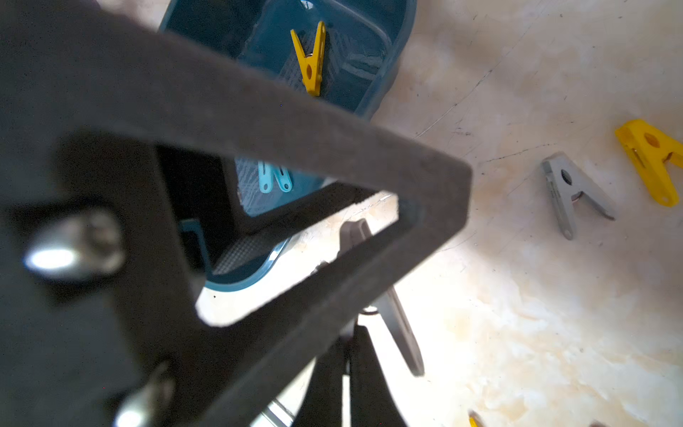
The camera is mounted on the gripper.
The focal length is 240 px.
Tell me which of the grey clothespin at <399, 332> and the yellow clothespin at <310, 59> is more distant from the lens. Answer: yellow clothespin
